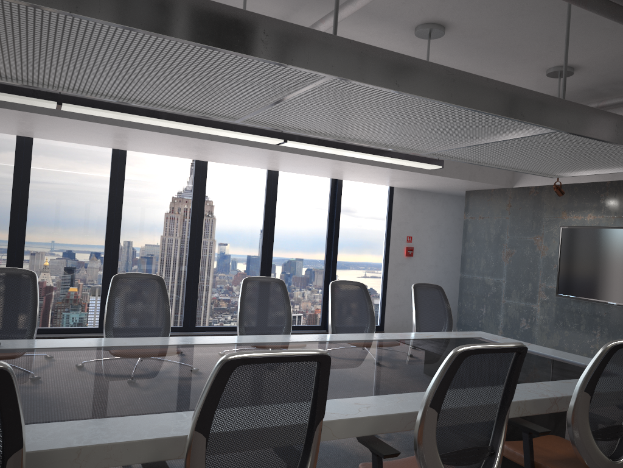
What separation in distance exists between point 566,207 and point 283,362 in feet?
21.8

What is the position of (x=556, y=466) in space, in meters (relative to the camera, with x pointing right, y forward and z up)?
(1.24, 2.73, -1.17)

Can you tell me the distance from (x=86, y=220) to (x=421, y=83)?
5.74 m

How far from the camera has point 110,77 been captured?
2.91m

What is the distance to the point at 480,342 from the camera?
4.63m

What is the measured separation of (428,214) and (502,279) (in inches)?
80.8

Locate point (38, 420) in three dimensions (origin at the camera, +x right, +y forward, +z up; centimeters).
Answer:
(-105, 208, -72)

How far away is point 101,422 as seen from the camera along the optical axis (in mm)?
2093

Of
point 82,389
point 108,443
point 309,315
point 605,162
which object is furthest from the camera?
point 309,315

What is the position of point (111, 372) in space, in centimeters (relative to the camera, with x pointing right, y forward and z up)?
(-105, 283, -73)

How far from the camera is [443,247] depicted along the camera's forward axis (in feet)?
32.8

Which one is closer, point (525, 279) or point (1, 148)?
point (1, 148)

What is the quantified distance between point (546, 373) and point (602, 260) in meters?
3.79

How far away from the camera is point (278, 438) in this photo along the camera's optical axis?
190cm

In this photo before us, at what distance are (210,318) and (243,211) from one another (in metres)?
1.69

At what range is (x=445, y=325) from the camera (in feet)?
17.8

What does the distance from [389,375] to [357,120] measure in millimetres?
1616

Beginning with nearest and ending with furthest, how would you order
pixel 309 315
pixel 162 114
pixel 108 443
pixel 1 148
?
pixel 108 443 < pixel 162 114 < pixel 1 148 < pixel 309 315

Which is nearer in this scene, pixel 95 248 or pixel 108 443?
pixel 108 443

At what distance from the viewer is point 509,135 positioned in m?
3.63

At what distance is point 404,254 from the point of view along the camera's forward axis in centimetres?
958

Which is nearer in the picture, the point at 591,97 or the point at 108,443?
the point at 108,443

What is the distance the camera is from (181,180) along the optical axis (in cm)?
781
